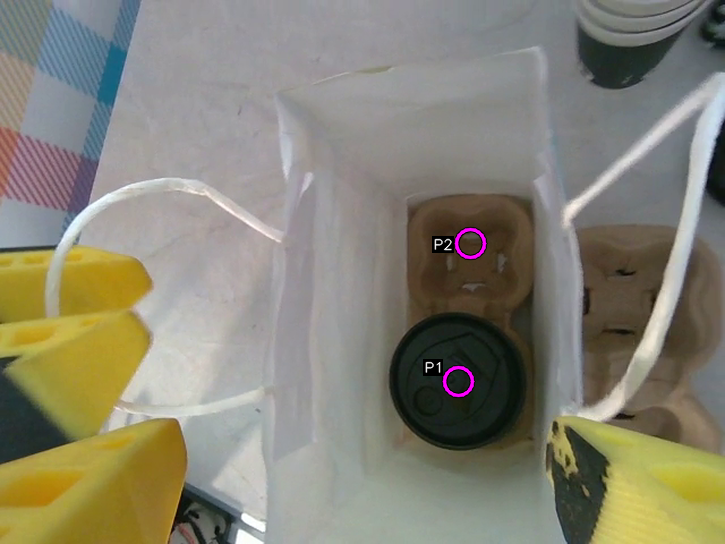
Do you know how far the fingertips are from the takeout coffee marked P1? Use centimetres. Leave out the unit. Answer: 19.9
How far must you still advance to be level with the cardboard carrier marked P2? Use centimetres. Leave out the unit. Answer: 32.4
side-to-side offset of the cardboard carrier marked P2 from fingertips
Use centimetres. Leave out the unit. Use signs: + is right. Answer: +10.4
